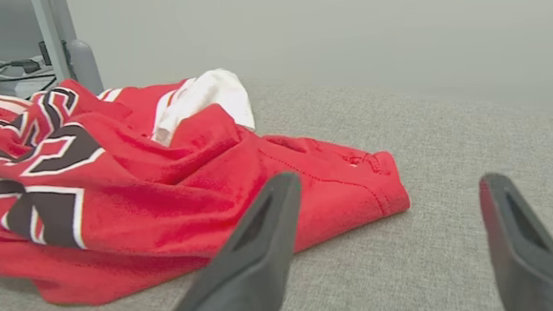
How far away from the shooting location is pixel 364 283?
0.22m

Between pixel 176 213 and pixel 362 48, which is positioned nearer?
pixel 176 213

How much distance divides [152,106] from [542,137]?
0.31 metres

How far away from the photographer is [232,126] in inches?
11.90

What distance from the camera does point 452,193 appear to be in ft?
0.88

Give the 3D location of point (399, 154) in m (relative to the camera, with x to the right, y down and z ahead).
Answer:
(0.083, 0.000, 0.314)

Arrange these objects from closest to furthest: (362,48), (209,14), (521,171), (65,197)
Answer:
(65,197) → (521,171) → (362,48) → (209,14)

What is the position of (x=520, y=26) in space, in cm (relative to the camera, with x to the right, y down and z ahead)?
(33.5, -18.3, 59.6)

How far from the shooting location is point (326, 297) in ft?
0.72

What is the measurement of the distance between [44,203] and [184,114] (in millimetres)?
116

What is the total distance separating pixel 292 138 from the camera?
321 millimetres

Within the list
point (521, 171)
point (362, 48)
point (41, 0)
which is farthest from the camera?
point (41, 0)

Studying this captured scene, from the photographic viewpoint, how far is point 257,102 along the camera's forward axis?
1.357 ft

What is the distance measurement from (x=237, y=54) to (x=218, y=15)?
6.8 centimetres

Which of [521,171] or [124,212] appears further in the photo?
[521,171]

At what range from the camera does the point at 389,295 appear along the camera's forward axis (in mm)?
214

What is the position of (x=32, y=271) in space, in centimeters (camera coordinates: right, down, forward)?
(-10.7, 5.3, 24.1)

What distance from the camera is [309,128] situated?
0.36m

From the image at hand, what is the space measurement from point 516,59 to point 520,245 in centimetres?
64.4

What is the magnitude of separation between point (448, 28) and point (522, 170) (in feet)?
1.38

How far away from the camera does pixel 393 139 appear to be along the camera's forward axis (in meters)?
0.33

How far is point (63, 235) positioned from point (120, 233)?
24mm

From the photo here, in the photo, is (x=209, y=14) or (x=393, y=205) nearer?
(x=393, y=205)
